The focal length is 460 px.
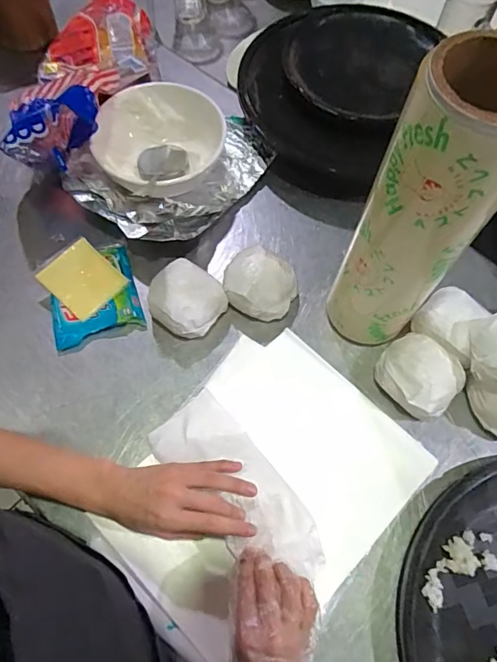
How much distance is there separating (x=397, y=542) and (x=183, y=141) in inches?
23.03

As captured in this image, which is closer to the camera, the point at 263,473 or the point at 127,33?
the point at 263,473

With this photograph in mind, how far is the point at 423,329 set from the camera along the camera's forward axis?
537 mm

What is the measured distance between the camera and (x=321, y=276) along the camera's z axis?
609 mm

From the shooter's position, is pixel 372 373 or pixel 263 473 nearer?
pixel 263 473

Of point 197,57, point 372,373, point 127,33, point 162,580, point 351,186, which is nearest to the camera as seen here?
point 162,580

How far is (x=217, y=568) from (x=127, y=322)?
0.30 meters

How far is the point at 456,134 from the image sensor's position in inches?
11.36

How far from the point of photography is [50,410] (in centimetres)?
52.3

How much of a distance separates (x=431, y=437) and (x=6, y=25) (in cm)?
87.3

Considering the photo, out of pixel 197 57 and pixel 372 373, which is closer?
pixel 372 373

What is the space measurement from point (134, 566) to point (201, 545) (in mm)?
68

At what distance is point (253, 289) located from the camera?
530 millimetres

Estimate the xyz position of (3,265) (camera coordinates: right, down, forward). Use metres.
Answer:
(-0.319, -0.083, 0.591)

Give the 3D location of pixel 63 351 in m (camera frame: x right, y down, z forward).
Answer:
(-0.225, 0.026, 0.550)

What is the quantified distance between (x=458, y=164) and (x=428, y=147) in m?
0.02

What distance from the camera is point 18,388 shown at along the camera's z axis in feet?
1.76

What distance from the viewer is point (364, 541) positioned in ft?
1.53

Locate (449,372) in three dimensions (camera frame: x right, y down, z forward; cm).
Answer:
(21.7, 4.6, 50.0)

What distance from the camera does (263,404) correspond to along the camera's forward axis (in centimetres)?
52.6

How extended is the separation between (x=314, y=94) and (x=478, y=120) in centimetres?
47.3

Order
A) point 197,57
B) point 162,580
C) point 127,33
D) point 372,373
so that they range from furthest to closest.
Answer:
point 197,57 > point 127,33 > point 372,373 > point 162,580

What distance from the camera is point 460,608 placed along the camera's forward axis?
44.4 centimetres
